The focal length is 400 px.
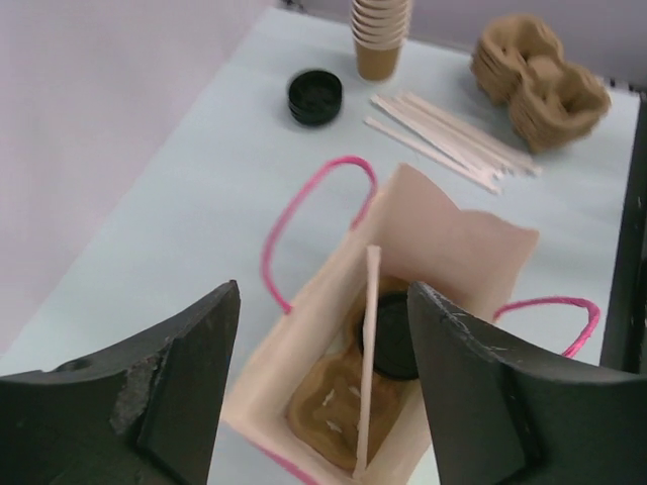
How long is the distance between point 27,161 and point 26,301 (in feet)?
0.620

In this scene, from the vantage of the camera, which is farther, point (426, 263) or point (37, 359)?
point (37, 359)

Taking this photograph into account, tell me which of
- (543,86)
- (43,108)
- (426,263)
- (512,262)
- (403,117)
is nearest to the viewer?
(512,262)

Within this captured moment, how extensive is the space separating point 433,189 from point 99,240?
50.5 centimetres

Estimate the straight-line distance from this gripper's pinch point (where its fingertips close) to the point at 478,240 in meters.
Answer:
0.193

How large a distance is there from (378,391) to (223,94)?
0.557 m

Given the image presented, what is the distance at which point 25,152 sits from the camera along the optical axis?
1.463 ft

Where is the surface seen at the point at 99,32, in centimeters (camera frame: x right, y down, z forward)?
(-27.8, -25.4, 48.1)

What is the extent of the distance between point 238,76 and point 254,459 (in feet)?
2.033

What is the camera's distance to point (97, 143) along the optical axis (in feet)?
1.747

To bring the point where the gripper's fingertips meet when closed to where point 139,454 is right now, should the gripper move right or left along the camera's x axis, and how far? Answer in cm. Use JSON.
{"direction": "left", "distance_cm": 3.2}

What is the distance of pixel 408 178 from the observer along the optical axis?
0.956ft

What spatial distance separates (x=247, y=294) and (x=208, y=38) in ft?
1.475

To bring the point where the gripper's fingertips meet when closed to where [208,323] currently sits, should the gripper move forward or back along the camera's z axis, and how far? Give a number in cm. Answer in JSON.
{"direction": "back", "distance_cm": 3.8}

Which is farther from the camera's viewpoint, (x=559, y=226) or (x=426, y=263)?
(x=559, y=226)

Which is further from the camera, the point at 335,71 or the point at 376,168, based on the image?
the point at 335,71

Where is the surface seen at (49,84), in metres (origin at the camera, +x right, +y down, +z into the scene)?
(-0.314, -0.176, 0.444)

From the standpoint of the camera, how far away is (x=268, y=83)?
708 mm

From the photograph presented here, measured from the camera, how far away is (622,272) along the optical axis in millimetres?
524

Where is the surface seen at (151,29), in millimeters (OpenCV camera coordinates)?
(-245, -295, 551)

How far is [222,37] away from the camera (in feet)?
2.312

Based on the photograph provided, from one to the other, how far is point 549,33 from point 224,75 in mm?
539

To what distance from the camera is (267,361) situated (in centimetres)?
25.7

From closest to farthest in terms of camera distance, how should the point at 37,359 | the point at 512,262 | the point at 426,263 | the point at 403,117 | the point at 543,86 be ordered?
the point at 512,262, the point at 426,263, the point at 37,359, the point at 543,86, the point at 403,117

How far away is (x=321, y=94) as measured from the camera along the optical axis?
65.2cm

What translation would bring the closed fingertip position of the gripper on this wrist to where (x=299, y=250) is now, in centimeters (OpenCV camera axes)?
(-3.5, -0.4, 40.6)

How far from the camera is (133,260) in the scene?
1.836 feet
